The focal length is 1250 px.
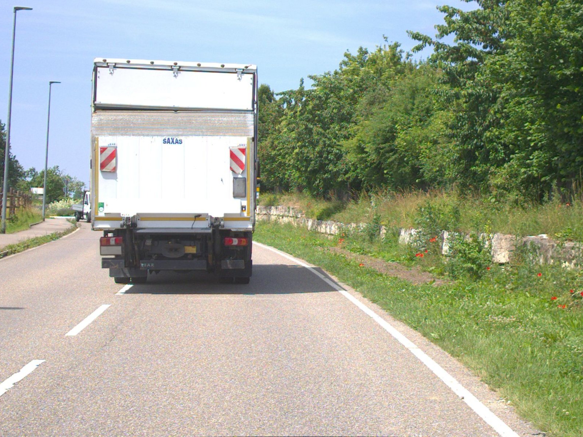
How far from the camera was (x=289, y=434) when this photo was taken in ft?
26.5

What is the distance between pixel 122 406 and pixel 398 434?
2.19 meters

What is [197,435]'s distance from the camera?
803 cm

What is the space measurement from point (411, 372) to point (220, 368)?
169 cm

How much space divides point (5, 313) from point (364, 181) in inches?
1555

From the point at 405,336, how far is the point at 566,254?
6580 millimetres

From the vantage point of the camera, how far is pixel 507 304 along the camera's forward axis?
1762 cm

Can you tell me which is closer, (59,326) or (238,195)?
(59,326)

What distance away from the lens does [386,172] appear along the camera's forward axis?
48081mm

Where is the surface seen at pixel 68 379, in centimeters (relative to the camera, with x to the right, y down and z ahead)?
(-183, 131, 1027)

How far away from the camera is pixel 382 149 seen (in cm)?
4696

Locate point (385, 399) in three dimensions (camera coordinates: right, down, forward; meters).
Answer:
(0.71, 1.36, 9.41)

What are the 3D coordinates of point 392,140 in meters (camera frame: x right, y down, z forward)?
(3.45, -2.65, 42.39)

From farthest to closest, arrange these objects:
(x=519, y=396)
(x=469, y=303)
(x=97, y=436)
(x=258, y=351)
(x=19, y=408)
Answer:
(x=469, y=303)
(x=258, y=351)
(x=519, y=396)
(x=19, y=408)
(x=97, y=436)

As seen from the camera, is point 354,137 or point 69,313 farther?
point 354,137

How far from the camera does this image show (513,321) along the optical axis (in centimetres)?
1511

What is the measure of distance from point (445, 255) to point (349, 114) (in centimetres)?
2448

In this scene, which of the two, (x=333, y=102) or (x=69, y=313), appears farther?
(x=333, y=102)

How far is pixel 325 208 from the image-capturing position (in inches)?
2275

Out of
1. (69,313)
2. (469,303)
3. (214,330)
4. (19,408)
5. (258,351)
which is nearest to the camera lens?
(19,408)

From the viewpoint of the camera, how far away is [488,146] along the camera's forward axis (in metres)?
33.3

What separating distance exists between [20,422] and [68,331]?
18.1ft

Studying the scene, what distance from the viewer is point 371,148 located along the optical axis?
156 ft
